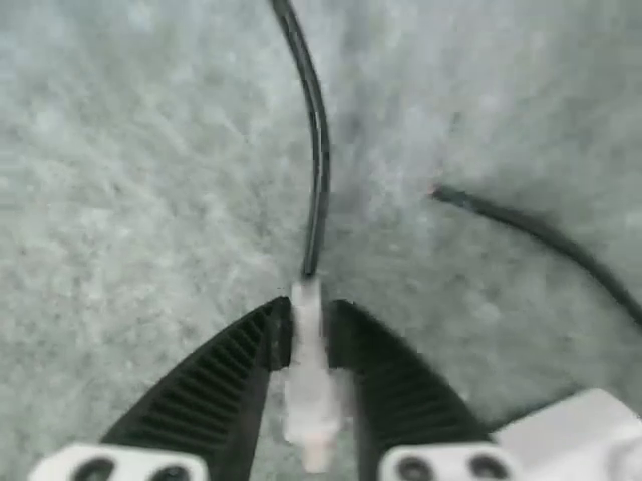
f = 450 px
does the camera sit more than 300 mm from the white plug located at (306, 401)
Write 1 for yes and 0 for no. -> 0
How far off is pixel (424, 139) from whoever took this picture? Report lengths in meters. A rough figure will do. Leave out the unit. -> 0.12
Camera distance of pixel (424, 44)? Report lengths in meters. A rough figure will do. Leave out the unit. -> 0.11
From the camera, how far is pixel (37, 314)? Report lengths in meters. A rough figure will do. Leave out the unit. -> 0.12
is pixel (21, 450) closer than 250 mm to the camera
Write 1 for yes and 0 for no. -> 1
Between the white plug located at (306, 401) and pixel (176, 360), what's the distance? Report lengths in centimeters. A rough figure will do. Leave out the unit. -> 4
